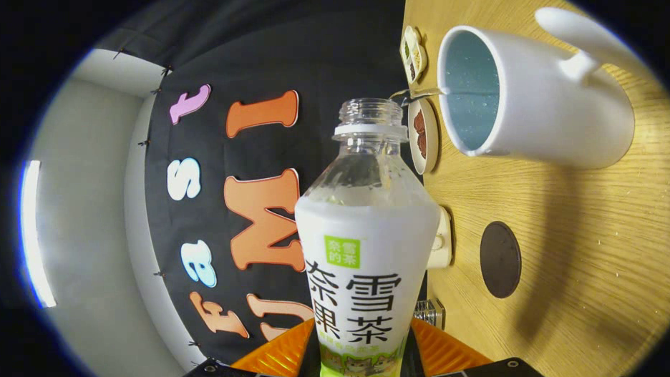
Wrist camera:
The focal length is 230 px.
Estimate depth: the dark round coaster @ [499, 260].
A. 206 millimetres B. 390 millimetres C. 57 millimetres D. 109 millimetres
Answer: A
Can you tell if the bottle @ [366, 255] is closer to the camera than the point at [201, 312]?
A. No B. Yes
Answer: B
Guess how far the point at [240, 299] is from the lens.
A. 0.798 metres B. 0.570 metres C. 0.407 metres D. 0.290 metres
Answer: A
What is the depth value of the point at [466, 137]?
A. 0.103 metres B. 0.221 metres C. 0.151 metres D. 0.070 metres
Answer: A
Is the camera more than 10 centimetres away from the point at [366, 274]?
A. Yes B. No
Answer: B
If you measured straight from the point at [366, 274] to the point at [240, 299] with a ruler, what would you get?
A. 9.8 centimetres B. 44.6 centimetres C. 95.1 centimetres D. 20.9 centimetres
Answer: C
